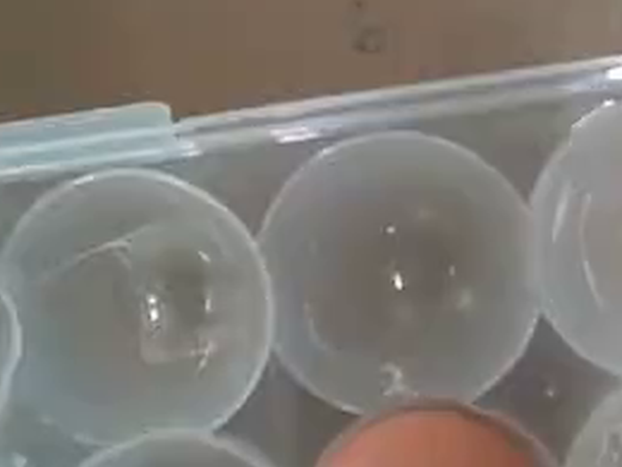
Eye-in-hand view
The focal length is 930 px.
> Looking at this photo, what's the depth of the spot at pixel 228,61?
[A] 31.6 centimeters
[B] 19.1 centimeters
B
> Estimate the camera's range to the spot at pixel 89,360.
[A] 9.7 centimeters
[B] 5.1 centimeters
[C] 35.0 centimeters
[D] 18.5 centimeters
D
> The spot at pixel 209,398 closer than 27 centimeters to the lens?
[A] Yes
[B] No
A
> Quick one: depth of the spot at pixel 616,25?
[A] 34.4 centimeters
[B] 17.6 centimeters
B
> does the spot at pixel 288,120 sit closer to the lens than the spot at pixel 135,360 does
[A] Yes
[B] No
A
> is the camera less than 40 centimeters away from the spot at pixel 372,353
[A] Yes
[B] No
A
> If you stretched a string from the spot at pixel 372,353 straight to the spot at pixel 89,360, how long would it be?
[A] 1.9 centimeters
[B] 5.4 centimeters
[C] 3.2 centimeters
B
> Using depth, how far is the spot at pixel 135,360 from the spot at pixel 209,398?
[A] 2.0 centimeters
[B] 0.9 centimeters
A
